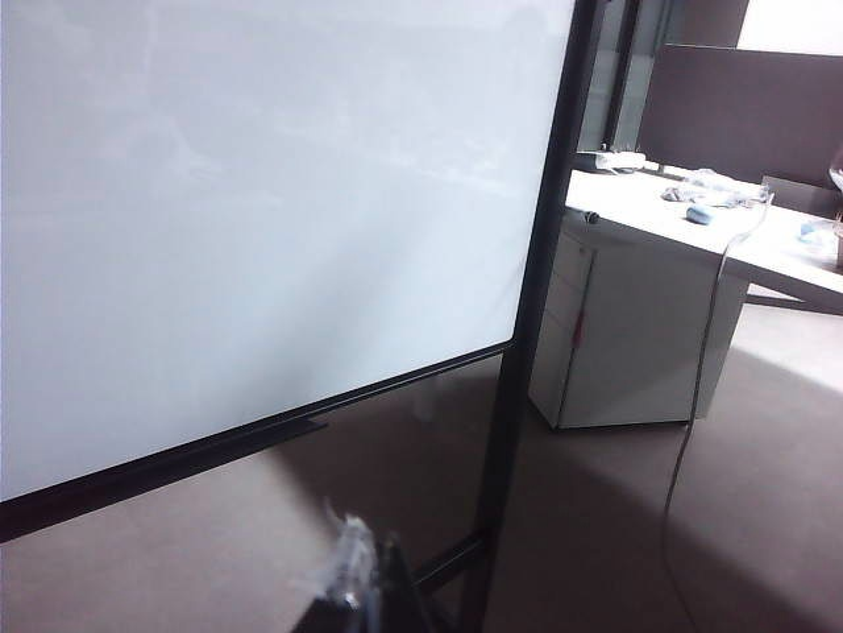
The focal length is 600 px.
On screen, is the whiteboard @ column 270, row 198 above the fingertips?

Yes

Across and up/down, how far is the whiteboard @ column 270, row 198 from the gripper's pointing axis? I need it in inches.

Left: 4.8 inches, down: 2.7 inches

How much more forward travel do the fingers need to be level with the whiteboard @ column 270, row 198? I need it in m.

About 0.395 meters

